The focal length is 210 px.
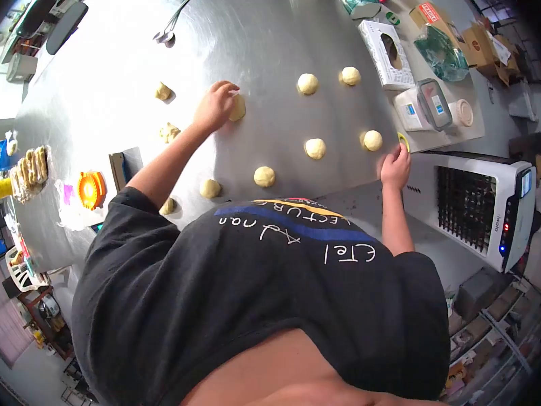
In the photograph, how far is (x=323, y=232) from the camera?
0.729 ft

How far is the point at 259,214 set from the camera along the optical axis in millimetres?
206

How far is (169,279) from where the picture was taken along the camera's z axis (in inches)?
5.52

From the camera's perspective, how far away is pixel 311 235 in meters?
0.217

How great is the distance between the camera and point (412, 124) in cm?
43.8

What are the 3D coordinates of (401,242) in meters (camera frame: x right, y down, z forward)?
(0.267, 0.078, 0.355)

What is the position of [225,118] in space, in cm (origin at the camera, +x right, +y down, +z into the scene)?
(-8.9, -16.9, 38.2)

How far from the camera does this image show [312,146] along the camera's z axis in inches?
17.23

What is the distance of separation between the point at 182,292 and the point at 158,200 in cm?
25.6

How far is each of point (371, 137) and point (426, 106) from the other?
6.82 inches

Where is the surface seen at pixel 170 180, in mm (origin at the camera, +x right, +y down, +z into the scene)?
(-181, -42, 345)

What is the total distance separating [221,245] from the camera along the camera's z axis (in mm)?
173

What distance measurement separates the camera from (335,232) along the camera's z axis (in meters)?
0.223

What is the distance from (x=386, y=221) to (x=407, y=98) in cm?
32.5

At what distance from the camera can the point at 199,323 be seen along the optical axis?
123mm

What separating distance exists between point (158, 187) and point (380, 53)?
0.627 m

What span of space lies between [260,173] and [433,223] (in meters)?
1.155
